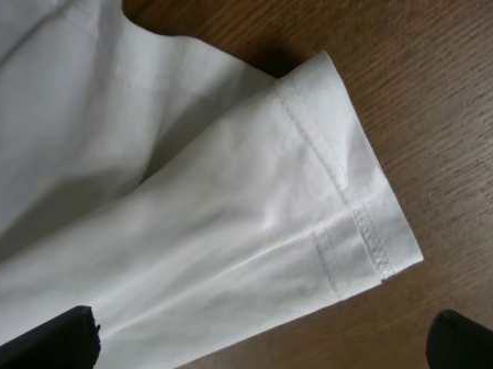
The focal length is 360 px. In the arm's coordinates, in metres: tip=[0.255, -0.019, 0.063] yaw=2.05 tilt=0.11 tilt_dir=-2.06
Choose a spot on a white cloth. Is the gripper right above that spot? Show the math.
White cloth: at (69, 100)
Where the gripper would land: (272, 222)
Error right in the picture ~ -0.088 m
Error up in the picture ~ 0.052 m
Picture right, in the arm's axes = (cos(yaw), sin(yaw)) = (cos(2.05), sin(2.05)) = (-0.461, 0.887)
Picture up, in the arm's axes = (-sin(yaw), cos(yaw)) = (-0.887, -0.461)
Move = error right * picture right + error up * picture up = -0.088 * (-0.461, 0.887) + 0.052 * (-0.887, -0.461) = (-0.006, -0.102) m
Goal = tip + move = (0.255, -0.019) + (-0.006, -0.102) = (0.249, -0.121) m
Length of the move = sqrt((-0.006)**2 + (-0.102)**2) = 0.102 m
Lined up (within 0.02 m)? 0.102 >= 0.02, so no
